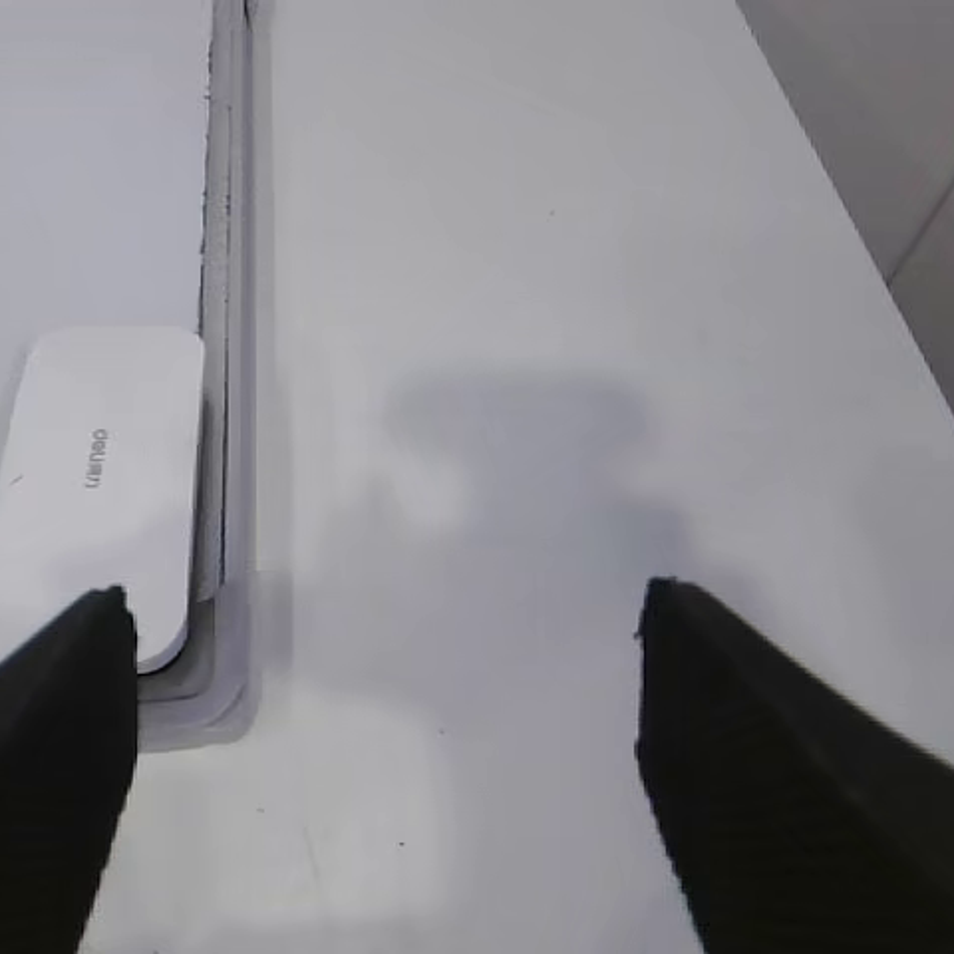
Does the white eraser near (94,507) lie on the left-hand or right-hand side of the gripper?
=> left
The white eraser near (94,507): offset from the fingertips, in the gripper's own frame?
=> left 0.087 m, down 0.070 m, forward 0.167 m
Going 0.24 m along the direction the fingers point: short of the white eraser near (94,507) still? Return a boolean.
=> false
